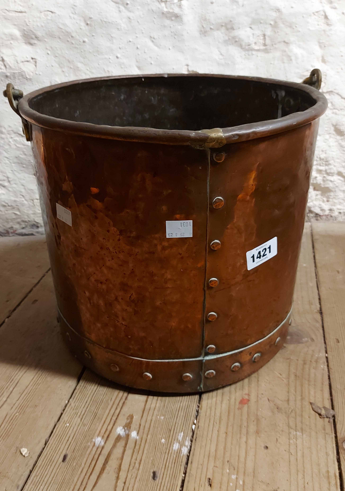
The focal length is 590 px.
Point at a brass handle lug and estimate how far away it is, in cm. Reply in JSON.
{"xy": [14, 105], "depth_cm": 72.0}
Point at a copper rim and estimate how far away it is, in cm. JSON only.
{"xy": [177, 135], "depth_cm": 57.9}
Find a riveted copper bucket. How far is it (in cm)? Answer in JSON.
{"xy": [150, 207], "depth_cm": 62.1}
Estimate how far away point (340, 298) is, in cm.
91.7
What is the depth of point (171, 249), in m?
0.641
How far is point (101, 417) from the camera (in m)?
0.718
